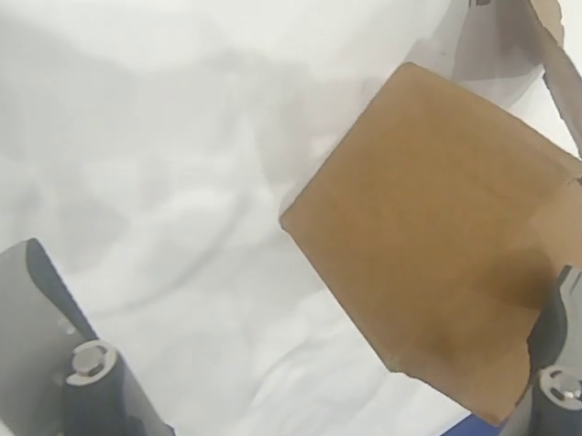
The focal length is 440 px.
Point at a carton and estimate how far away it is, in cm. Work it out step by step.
Position in the image: (446, 222)
Edge pixels: (357, 327), (558, 147)
Span in pixels = √((558 - 357)² + (327 - 147)²) = 270 px
Actual span ≈ 8.6 cm
Distance from the camera = focal length · actual span / span in pixels = 440 · 8.6 / 270 = 14.0 cm
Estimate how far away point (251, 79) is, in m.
0.141
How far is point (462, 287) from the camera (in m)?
0.138
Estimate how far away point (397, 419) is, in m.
0.437
